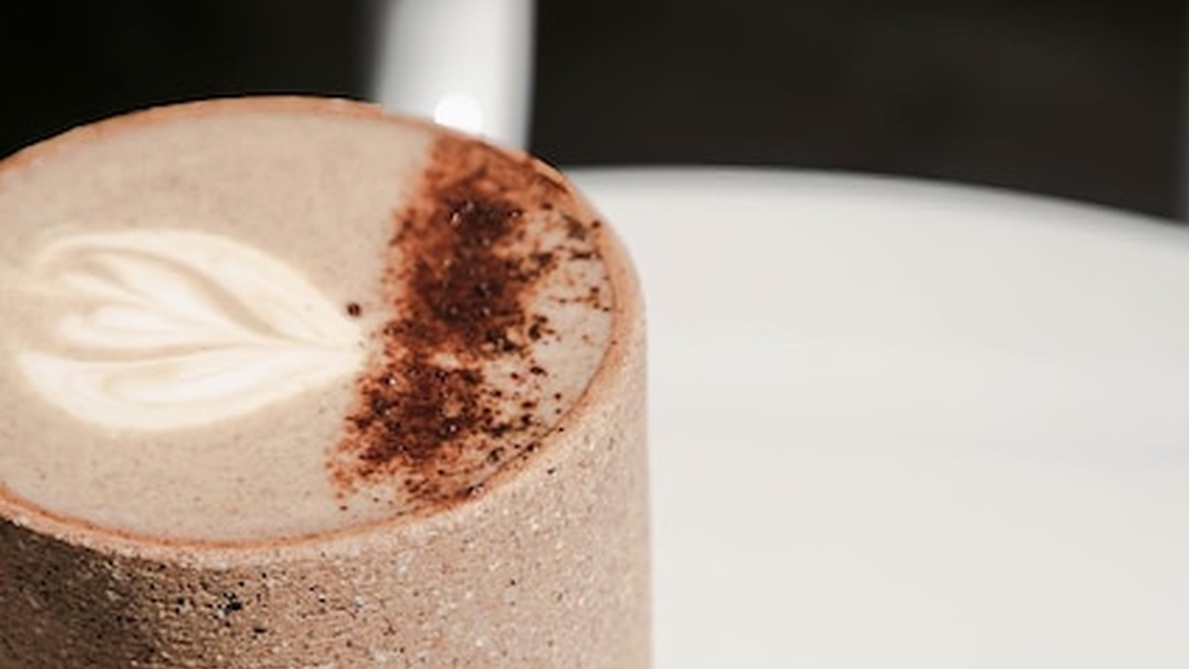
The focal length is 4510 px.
the latte art at pixel x=180, y=328 longest visible dimension: 4.1 centimeters
